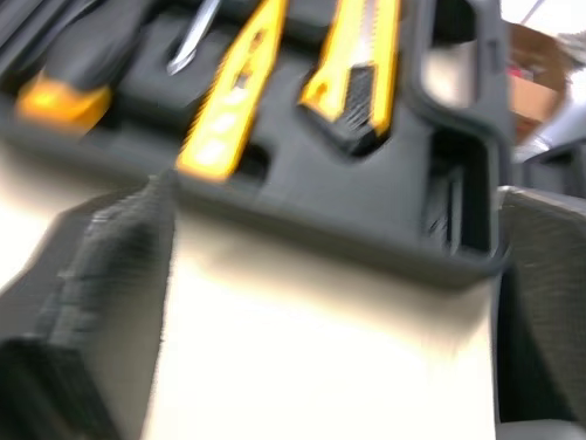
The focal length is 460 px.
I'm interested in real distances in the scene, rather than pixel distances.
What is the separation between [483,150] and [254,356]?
0.400 ft

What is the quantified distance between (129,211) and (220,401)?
84 mm

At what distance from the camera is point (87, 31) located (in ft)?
0.610

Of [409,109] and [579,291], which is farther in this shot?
[409,109]

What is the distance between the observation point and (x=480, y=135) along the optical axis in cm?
18.8

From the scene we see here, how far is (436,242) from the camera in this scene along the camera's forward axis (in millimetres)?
167

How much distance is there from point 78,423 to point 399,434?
0.105 m

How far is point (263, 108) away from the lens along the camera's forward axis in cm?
18.9

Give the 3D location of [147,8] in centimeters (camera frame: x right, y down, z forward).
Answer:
(-6.3, -9.2, 20.4)

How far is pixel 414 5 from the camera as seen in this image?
0.744ft

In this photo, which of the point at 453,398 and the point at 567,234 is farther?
the point at 453,398

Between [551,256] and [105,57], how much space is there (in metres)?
0.169

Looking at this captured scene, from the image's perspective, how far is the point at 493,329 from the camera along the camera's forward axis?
6.19 inches

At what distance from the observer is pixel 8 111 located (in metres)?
0.160

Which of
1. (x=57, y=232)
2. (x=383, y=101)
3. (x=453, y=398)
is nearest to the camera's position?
(x=57, y=232)

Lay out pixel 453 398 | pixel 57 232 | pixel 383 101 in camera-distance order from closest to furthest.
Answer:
pixel 57 232 < pixel 453 398 < pixel 383 101

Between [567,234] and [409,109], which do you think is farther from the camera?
[409,109]

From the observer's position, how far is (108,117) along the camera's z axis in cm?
18.2

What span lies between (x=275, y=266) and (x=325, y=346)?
0.033 m

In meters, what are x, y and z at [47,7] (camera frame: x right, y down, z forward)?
(-0.102, -0.088, 0.195)

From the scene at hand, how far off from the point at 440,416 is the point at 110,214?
0.399 ft

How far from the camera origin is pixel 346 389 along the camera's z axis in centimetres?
14.3

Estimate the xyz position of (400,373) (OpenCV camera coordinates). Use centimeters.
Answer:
(3.5, 5.1, 14.8)
